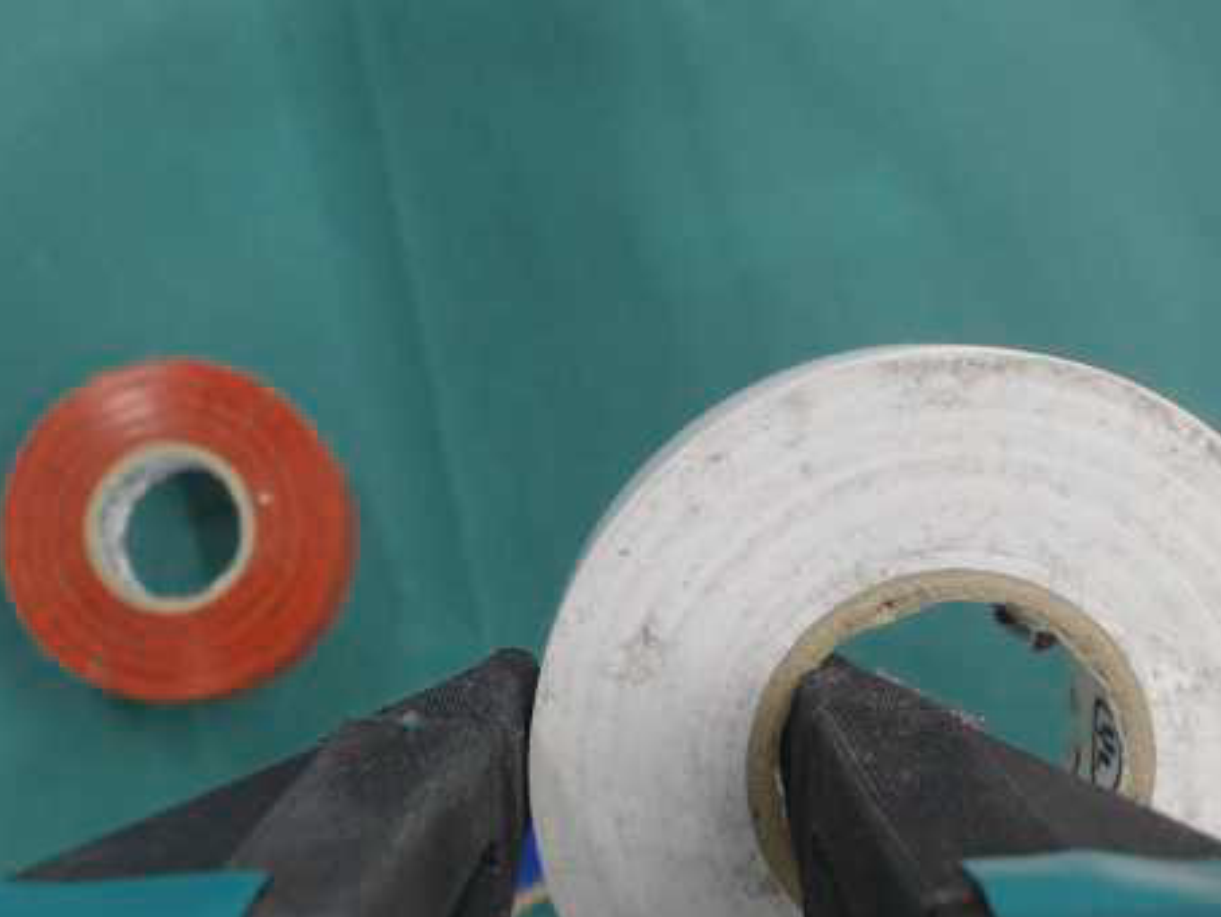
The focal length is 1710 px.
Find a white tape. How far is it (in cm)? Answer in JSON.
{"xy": [872, 485], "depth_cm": 14.4}
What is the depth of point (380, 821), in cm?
11.4
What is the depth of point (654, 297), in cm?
40.1
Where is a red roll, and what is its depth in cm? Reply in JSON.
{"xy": [143, 423], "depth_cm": 37.9}
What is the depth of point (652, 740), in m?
0.150
